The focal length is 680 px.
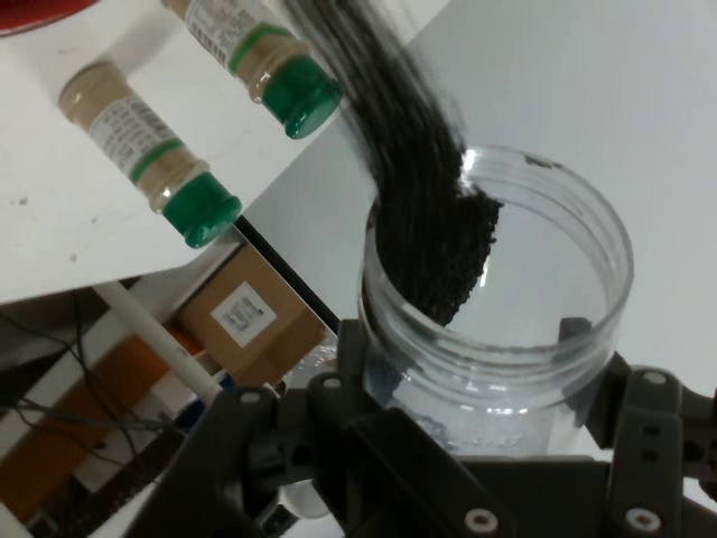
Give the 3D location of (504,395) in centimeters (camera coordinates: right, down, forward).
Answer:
(3.2, 2.8, 14.8)

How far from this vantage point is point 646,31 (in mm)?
828

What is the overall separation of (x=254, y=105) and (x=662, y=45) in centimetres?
54.6

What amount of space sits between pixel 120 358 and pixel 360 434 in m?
1.180

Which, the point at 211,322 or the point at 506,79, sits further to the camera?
the point at 211,322

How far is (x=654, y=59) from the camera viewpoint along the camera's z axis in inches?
32.82

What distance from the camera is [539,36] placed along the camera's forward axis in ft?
2.826

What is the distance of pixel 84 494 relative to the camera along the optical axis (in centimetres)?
133.3

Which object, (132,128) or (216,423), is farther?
(132,128)

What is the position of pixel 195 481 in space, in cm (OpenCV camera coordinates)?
(-2.6, 3.5, 11.0)

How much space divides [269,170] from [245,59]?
41.5cm

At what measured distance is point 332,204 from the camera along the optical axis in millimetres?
1087

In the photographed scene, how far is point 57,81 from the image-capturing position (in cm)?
33.7

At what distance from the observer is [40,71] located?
0.321m

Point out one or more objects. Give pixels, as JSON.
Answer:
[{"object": "clear jar", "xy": [499, 293]}]

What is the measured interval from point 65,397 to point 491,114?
0.889 m

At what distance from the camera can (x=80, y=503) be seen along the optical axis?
4.394ft

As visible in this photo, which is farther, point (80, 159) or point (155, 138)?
point (80, 159)
